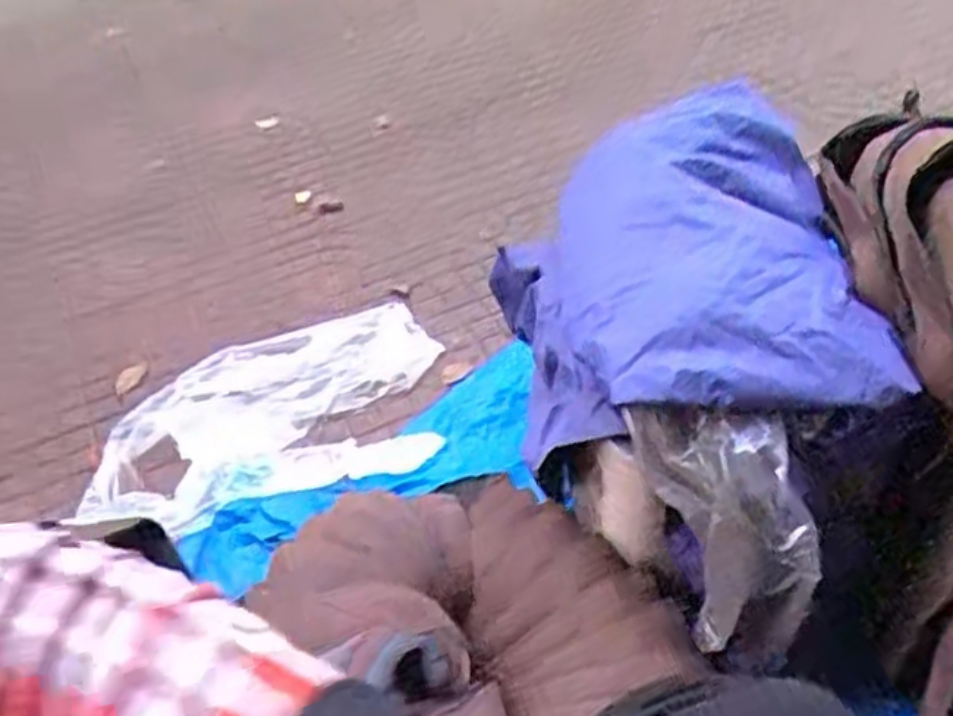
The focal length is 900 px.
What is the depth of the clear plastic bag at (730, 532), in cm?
68.5
